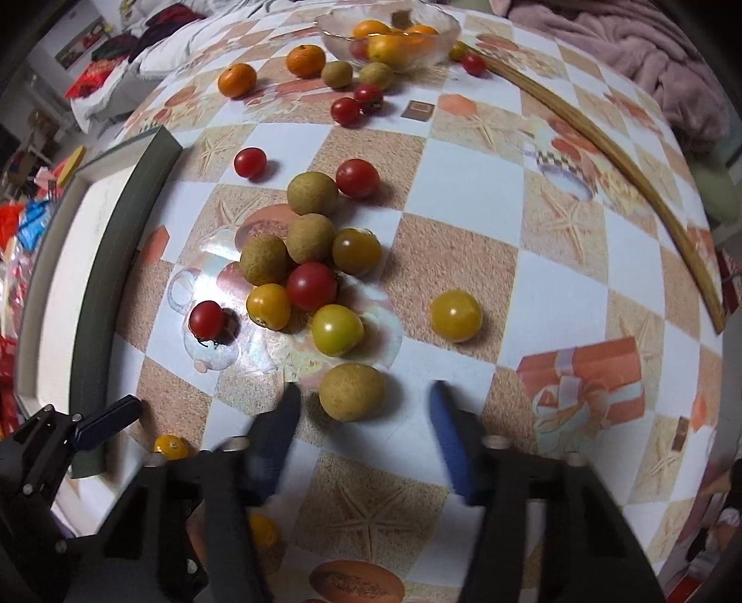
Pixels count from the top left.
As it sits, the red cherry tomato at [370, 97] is 1.9 cm tall.
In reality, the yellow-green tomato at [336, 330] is 2.2 cm wide.
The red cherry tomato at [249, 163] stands 1.8 cm high.
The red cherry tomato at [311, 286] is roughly 2.3 cm across.
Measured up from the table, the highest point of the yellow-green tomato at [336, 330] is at 1.9 cm.
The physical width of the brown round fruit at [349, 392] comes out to 2.7 cm.
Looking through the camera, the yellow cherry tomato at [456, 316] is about 11.3 cm away.
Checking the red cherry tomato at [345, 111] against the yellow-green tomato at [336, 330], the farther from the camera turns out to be the red cherry tomato.
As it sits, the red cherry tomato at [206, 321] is 1.6 cm tall.
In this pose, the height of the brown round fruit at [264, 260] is 2.0 cm.
